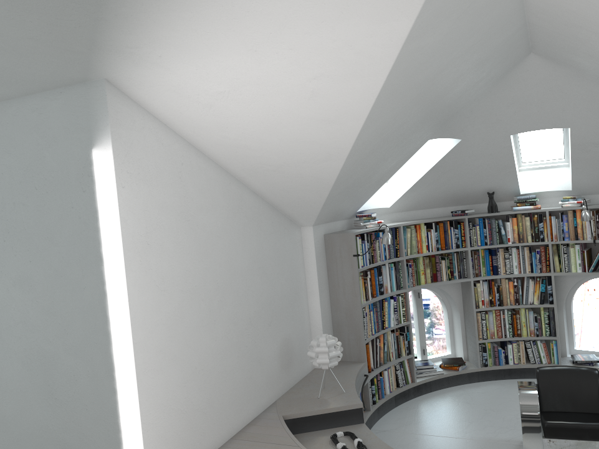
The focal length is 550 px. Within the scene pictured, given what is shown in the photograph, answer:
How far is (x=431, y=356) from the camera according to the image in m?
15.8

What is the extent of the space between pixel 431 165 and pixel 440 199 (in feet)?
2.86

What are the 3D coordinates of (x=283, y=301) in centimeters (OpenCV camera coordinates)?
(-15, 72, 523)

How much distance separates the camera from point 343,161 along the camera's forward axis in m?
4.13

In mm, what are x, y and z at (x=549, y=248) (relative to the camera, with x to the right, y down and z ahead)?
(2977, 288, 6622)

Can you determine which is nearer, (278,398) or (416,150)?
(278,398)

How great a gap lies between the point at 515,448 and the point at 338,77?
3944 millimetres

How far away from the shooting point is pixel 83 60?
10.2ft

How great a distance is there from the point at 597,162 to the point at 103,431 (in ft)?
18.1

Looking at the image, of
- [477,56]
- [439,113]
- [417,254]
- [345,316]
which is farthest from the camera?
[417,254]

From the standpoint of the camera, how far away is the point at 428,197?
6752mm

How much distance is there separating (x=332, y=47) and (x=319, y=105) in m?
0.59

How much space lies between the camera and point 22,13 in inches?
109

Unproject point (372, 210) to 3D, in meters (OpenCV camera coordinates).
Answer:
(0.86, -0.17, 6.50)

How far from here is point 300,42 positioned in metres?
2.82

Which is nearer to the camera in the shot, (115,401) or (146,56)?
(146,56)

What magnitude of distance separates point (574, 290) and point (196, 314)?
16.9 feet

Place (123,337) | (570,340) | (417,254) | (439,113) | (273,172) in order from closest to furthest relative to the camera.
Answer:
(123,337), (273,172), (439,113), (417,254), (570,340)

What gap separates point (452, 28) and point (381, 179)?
2.76 meters

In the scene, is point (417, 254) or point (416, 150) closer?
point (416, 150)

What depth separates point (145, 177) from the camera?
356 cm

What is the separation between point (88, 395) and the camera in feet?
11.6

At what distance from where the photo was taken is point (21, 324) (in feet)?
12.3
